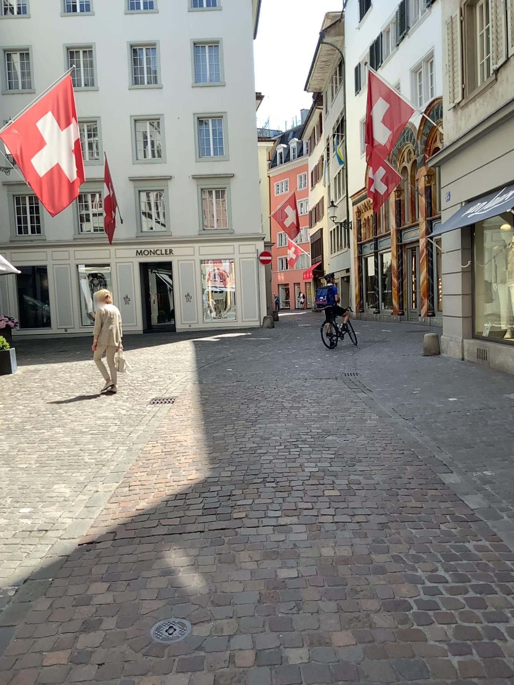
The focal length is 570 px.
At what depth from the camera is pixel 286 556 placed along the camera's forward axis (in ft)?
10.3

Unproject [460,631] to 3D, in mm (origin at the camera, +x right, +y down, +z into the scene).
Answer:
(871, 1252, 2453)

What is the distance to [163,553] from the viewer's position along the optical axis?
129 inches

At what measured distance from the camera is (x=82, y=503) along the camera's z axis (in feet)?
13.5

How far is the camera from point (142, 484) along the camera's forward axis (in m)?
4.45

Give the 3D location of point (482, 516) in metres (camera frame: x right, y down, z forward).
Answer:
(1.44, 1.13, 3.66)

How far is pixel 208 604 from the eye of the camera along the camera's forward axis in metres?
2.71

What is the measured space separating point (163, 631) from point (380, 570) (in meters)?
1.15

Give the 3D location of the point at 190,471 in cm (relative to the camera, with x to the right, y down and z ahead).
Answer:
(-56, 108, 471)

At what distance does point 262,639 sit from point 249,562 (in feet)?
2.26

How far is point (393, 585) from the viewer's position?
2.82 m

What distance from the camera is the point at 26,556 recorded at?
332 cm

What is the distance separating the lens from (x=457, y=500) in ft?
12.9

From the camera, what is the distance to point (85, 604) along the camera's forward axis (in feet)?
9.16
